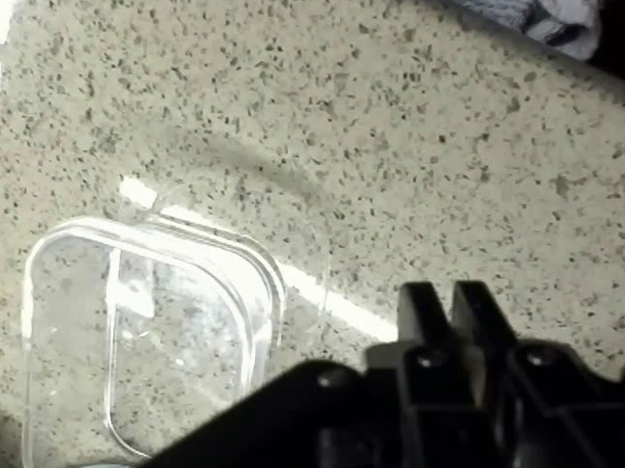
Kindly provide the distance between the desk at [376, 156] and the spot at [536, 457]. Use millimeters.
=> 233
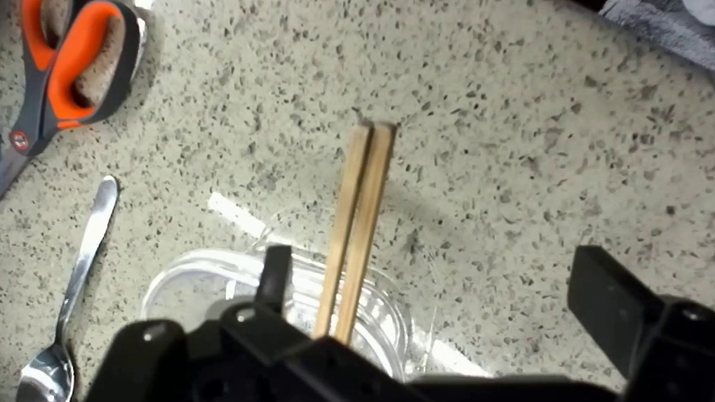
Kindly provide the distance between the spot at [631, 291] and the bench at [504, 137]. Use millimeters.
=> 106
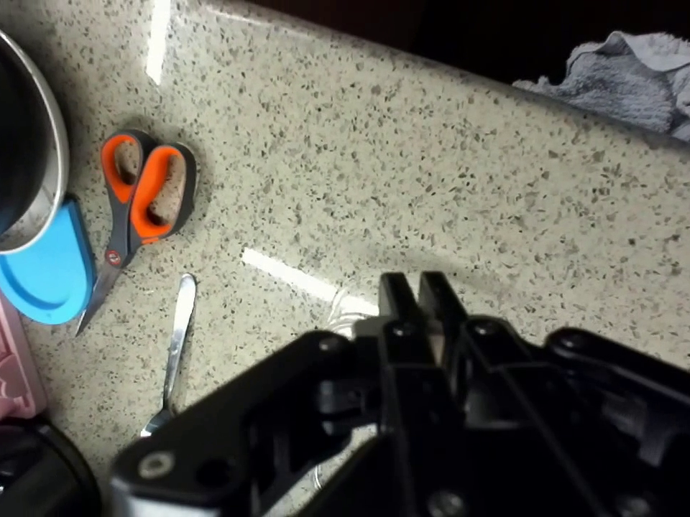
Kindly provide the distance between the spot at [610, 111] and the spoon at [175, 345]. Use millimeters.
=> 335
